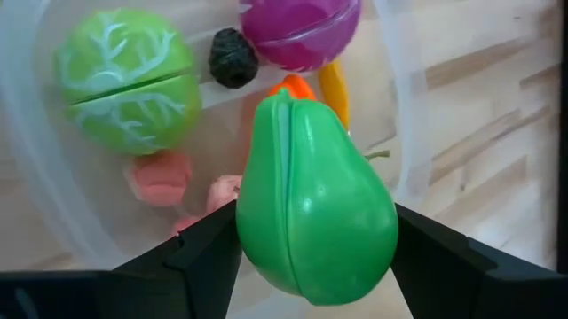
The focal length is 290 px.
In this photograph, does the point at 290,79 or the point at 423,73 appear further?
the point at 423,73

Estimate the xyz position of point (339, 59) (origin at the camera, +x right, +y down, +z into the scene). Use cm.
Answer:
(3.6, -6.9, 19.3)

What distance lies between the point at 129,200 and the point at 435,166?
243 mm

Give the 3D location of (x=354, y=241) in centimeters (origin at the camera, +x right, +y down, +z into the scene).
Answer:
(1.8, 2.1, 7.6)

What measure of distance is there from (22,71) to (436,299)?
17.0 centimetres

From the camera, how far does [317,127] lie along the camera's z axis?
0.269ft

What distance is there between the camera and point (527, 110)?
33.1 centimetres

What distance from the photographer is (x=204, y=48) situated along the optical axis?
15.0 cm

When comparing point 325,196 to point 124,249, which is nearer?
point 325,196

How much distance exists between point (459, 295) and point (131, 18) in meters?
0.127

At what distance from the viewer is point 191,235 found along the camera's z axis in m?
0.075

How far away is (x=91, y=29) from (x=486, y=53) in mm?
324

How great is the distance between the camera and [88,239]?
0.447ft

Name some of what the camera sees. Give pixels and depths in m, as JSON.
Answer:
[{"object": "light green cabbage", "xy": [129, 80], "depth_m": 0.096}, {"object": "tupperware", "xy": [36, 177], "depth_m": 0.124}, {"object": "green toy pear", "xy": [311, 200], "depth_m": 0.076}]

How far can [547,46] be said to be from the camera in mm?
336

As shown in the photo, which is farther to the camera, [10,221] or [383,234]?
[10,221]

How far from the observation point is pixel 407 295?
0.086 m

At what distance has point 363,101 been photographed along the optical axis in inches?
8.20
